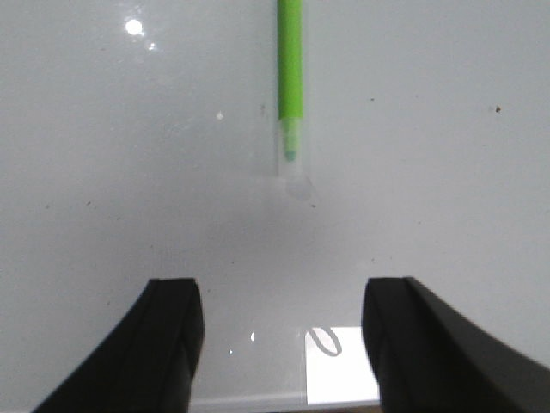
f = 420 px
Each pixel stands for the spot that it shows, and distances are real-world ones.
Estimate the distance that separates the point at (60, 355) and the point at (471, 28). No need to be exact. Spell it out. Three hundred thirty-four millimetres
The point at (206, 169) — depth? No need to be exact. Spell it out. Two hundred seventy millimetres
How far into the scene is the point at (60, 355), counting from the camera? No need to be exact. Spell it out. Two hundred fifty-two millimetres
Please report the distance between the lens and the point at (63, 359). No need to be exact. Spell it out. Two hundred fifty-two millimetres
